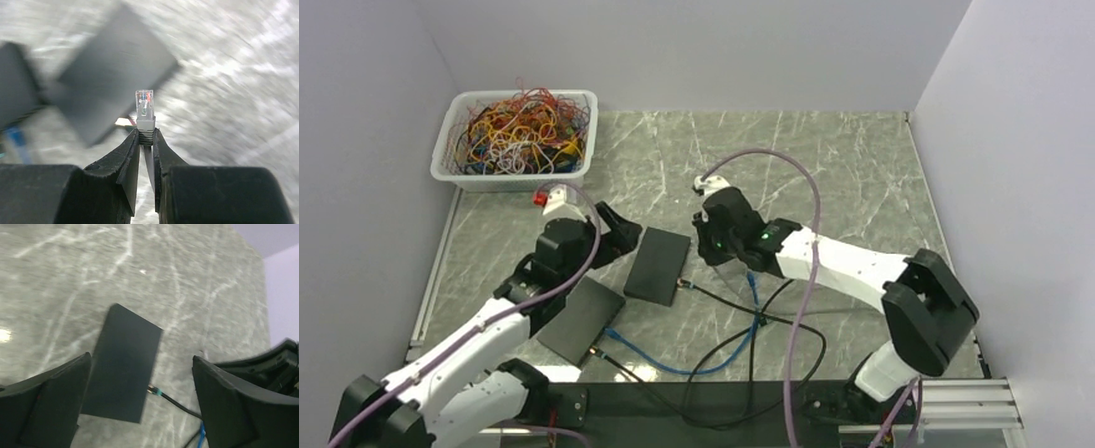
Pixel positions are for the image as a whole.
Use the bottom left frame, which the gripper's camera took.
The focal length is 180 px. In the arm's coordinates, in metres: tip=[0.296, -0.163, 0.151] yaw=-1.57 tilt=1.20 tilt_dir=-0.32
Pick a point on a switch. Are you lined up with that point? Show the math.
Switch: at (124, 368)
Going straight down, the gripper lands at: (82, 364)
Offset right in the picture ≈ 0.052 m
Offset up in the picture ≈ -0.005 m
Picture right, in the arm's axes = (cos(yaw), sin(yaw)) = (cos(-1.57), sin(-1.57)) = (0.001, -1.000)
Picture up, in the arm's axes = (-sin(yaw), cos(yaw)) = (1.000, 0.001)
Move = offset right * picture right + offset up * picture up = 0.052 * (0.001, -1.000) + (-0.005) * (1.000, 0.001) = (-0.005, -0.052) m
Goal = tip + move = (0.296, -0.163) + (-0.005, -0.052) = (0.291, -0.215) m
Distance to move = sqrt((-0.005)^2 + (-0.052)^2) = 0.052 m
Lined up (within 0.02 m)? 0.052 >= 0.02, so no
